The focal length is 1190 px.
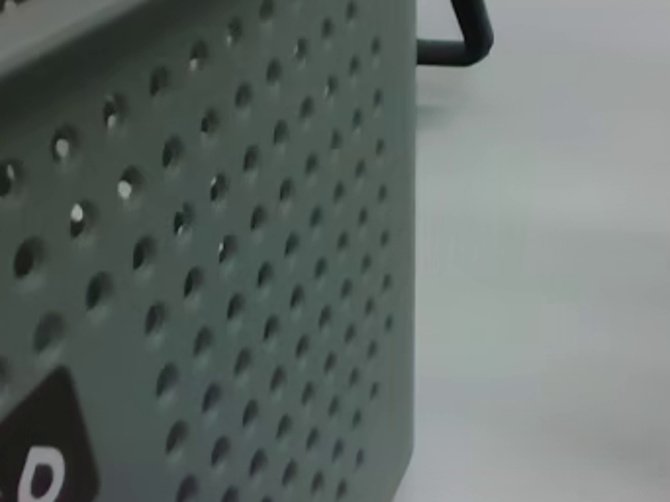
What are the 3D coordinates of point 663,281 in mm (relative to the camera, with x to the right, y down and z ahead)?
(99, 9, 369)

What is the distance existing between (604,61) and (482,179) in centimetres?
12.3

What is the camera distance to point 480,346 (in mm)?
346

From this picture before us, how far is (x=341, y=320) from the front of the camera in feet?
0.732

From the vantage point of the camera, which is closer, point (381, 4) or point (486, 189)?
point (381, 4)

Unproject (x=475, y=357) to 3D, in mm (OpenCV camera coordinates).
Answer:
(40, 30, 340)

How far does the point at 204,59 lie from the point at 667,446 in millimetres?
188

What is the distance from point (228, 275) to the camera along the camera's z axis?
0.178m

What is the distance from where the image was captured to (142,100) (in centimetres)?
15.0

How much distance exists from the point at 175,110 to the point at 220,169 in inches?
0.62

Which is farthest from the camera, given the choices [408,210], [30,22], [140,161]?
[408,210]

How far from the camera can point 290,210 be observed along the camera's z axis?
195 millimetres

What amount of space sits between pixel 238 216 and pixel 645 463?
0.161 meters

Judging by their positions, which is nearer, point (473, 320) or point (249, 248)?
point (249, 248)

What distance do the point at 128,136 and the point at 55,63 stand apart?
0.018 m

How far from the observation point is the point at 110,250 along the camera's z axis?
149 mm

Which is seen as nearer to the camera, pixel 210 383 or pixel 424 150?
pixel 210 383

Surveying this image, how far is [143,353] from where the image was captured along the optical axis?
16.0 centimetres

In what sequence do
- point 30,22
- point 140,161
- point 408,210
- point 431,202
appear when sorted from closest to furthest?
point 30,22 < point 140,161 < point 408,210 < point 431,202

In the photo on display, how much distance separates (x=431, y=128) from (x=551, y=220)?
90 mm

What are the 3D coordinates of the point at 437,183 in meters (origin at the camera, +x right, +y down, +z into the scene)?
(0.038, -0.025, 0.438)

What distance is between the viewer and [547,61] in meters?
0.535

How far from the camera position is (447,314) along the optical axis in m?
0.361
